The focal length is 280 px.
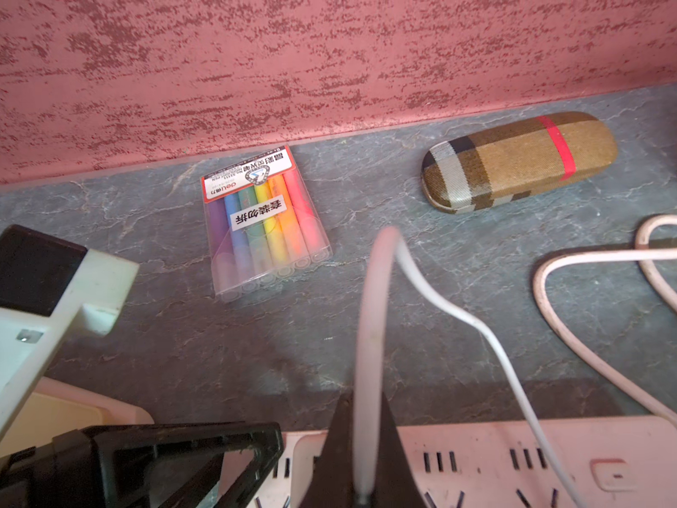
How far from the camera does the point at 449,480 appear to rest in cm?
13.6

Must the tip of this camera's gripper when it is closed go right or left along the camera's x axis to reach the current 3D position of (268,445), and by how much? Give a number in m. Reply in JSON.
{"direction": "left", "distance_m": 0.041}

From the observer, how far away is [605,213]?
222 mm

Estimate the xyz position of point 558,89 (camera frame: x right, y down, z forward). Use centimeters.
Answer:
(25.6, -17.9, 31.2)

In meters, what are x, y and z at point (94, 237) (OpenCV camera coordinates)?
(-0.245, -0.016, 0.303)

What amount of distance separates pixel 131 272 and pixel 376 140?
0.254 meters

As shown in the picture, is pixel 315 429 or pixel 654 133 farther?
pixel 654 133

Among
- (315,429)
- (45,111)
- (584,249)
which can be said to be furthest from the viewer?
(45,111)

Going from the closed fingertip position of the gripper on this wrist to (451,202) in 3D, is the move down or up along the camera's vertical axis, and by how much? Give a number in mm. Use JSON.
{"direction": "up", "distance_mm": 88}

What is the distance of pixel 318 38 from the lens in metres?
0.269

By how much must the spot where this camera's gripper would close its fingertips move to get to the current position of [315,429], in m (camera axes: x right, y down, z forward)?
(-0.021, 0.054, 0.087)

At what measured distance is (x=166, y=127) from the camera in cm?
34.5

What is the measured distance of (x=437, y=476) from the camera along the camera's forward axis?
13.8cm

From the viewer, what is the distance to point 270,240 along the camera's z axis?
0.809ft

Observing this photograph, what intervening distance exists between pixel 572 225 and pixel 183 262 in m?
0.336

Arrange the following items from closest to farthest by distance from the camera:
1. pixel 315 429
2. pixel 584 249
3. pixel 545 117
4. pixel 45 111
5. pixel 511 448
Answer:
1. pixel 511 448
2. pixel 315 429
3. pixel 584 249
4. pixel 545 117
5. pixel 45 111

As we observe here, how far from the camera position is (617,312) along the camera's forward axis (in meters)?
0.184

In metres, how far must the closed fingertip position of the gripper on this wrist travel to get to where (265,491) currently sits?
0.092

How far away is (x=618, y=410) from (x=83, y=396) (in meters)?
0.332

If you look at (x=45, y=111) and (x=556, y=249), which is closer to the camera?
(x=556, y=249)

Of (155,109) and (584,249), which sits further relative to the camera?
(155,109)

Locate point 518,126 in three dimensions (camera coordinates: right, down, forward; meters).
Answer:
(0.153, -0.101, 0.231)

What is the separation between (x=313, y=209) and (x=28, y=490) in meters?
0.204

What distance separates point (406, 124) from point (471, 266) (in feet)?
0.582

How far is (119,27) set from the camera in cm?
26.3

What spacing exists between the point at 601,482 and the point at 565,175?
0.192 meters

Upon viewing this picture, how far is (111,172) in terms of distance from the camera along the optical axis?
354 mm
